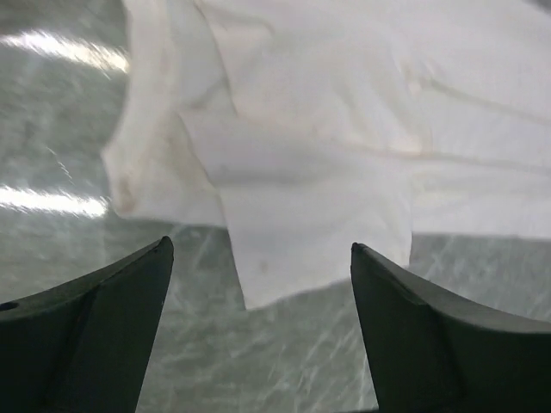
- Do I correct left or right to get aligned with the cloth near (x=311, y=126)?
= right
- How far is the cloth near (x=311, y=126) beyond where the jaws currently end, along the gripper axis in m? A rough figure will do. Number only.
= 0.16
